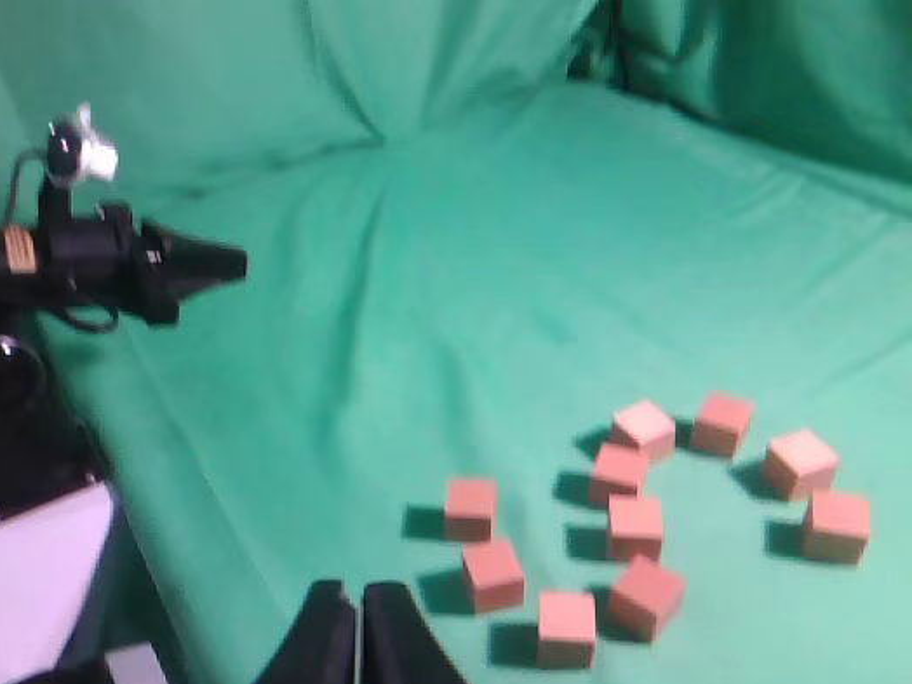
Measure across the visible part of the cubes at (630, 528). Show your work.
Real size ≈ 3.0 cm
Edges: (608, 528), (662, 528)
Size in pixels = 662 - 608 = 54 px
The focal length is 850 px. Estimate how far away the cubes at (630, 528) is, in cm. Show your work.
Distance from the camera = focal length × real size / size in pixels = 850 × 3.0 / 54 = 47.2 cm
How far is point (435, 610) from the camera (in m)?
0.51
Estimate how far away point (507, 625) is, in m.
0.49
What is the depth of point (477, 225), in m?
0.86
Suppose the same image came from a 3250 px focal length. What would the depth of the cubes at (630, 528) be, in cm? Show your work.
Distance from the camera = focal length × real size / size in pixels = 3250 × 3.0 / 54 = 180.6 cm
